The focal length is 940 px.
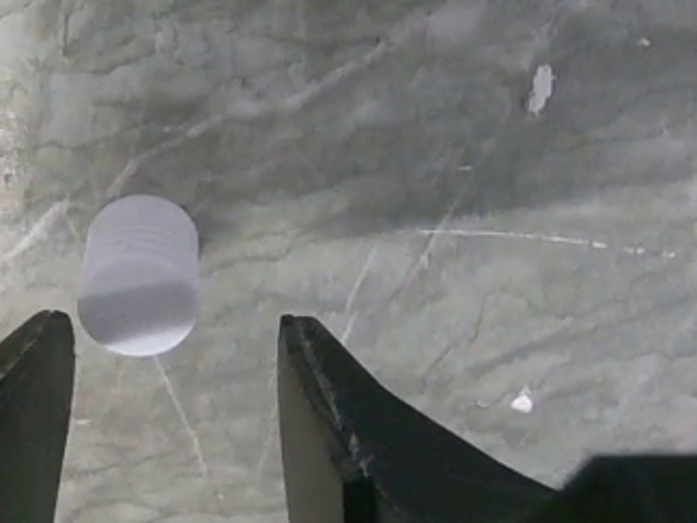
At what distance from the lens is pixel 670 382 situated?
200 millimetres

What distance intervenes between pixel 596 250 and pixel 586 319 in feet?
0.05

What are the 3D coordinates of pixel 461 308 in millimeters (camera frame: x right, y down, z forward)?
(20, 9, 183)

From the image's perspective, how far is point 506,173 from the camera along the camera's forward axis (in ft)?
0.55

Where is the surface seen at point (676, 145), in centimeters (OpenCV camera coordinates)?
(5.6, -2.1, 17.1)

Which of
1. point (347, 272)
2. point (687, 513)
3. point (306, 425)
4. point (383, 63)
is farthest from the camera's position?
point (347, 272)

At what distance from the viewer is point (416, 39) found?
153 mm

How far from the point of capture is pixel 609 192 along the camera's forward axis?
0.17 m

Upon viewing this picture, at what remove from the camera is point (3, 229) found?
15.9cm

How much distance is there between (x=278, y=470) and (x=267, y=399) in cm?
1.9

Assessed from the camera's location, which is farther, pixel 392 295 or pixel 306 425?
pixel 392 295

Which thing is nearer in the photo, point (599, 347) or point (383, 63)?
point (383, 63)

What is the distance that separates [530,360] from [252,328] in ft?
0.18

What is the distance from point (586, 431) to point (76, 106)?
12.4cm

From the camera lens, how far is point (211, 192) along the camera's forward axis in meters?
0.16

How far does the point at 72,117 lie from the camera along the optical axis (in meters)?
0.15

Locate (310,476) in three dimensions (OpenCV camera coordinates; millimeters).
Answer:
(-4, 23, 101)

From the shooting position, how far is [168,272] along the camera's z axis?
0.15 meters

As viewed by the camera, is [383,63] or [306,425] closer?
[306,425]

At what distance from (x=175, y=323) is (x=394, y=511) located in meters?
0.09

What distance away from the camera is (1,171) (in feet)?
0.50

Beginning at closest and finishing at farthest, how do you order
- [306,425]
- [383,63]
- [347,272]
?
[306,425] < [383,63] < [347,272]

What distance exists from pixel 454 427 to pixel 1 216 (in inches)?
3.96
